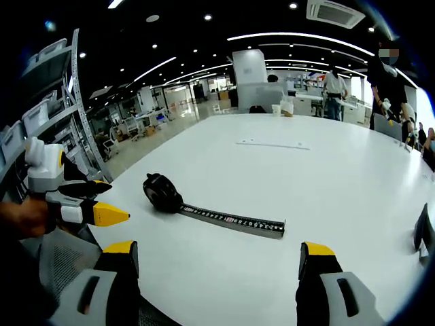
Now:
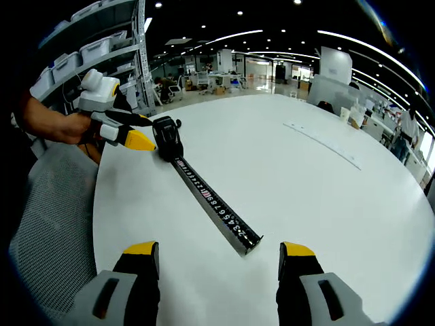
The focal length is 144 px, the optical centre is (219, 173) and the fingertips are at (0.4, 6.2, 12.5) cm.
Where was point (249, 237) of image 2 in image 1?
[278, 226]
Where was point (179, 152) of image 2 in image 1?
[179, 201]
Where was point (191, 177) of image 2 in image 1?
[207, 215]
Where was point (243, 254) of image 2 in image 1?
[280, 237]
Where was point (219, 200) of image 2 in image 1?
[242, 218]
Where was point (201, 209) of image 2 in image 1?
[232, 231]
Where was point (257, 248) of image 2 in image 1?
[284, 230]
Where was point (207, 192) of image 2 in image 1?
[229, 218]
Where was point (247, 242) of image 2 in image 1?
[279, 229]
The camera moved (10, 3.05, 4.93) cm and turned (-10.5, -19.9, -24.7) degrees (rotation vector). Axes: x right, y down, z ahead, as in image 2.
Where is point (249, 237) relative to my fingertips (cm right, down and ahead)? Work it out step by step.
In image 1: (278, 226)
Lens distortion: noticeable, but triangulation still works here
Without the rotation = (278, 226) rotated by (10.5, 19.9, 24.7) degrees = (312, 239)
Disparity in x = 312 − 249 = 63 px
Pixels from centre = 312 − 219 = 93 px
Depth = (focal length × move right − pixels from centre × move ahead) ÷ disparity = (144 × 10 − 93 × 4.93) ÷ 63 = (1440 − 458.49) ÷ 63 = 981.51 ÷ 63 = 15.6 cm
Right of the camera ≈ 3.6 cm
Down from the camera ≈ 7.6 cm
From the fingertips = (right, down, depth) − fingertips = (3.6, 7.6, 15.6) − (0.4, 6.2, 12.5) = (3.2, 1.4, 3.1) cm
Between the fingers? no
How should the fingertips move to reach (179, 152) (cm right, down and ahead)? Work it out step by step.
In image 1: (179, 201)
Lens distortion: small
Without the rotation = (179, 201) rotated by (10.5, 19.9, 24.7) degrees = (227, 166)
Disparity in x = 227 − 179 = 48 px
Pixels from centre = 227 − 219 = 8 px
Depth = (focal length × move right − pixels from centre × move ahead) ÷ disparity = (144 × 10 − 8 × 4.93) ÷ 48 = (1440 − 39.44) ÷ 48 = 1400.56 ÷ 48 = 29.2 cm
Right of the camera ≈ -8.4 cm
Down from the camera ≈ -4.4 cm
From the fingertips = (right, down, depth) − fingertips = (-8.4, -4.4, 29.2) − (0.4, 6.2, 12.5) = (-8.8, -10.6, 16.7) cm
Between the fingers? no
